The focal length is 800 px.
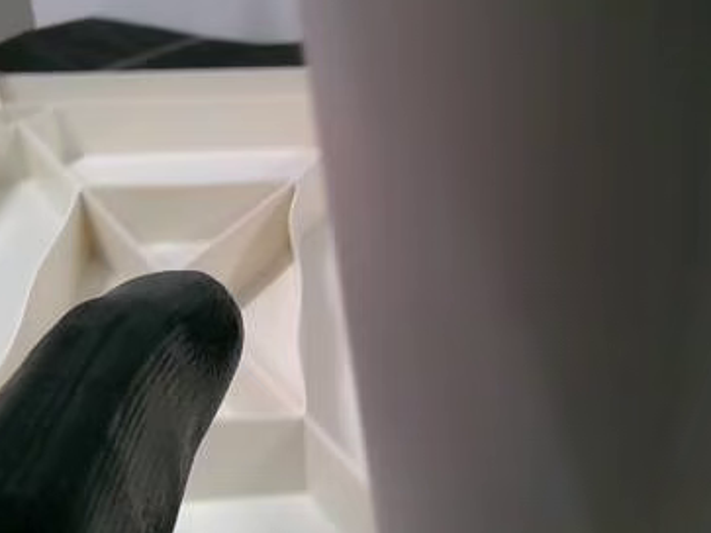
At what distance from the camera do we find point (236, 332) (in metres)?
0.096

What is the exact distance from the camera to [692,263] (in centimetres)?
11.0

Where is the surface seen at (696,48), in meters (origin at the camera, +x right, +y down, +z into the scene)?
(0.044, -0.028, 0.100)

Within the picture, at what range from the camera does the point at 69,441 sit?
0.064m

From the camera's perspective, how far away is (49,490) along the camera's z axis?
0.061 m

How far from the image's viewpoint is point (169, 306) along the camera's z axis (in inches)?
3.37

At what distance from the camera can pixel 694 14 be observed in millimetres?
99

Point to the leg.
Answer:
[633,261]

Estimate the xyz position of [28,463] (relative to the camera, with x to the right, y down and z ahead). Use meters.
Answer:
(-0.025, 0.015, 0.061)

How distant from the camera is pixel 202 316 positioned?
8.8 centimetres

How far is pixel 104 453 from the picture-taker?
0.217 ft
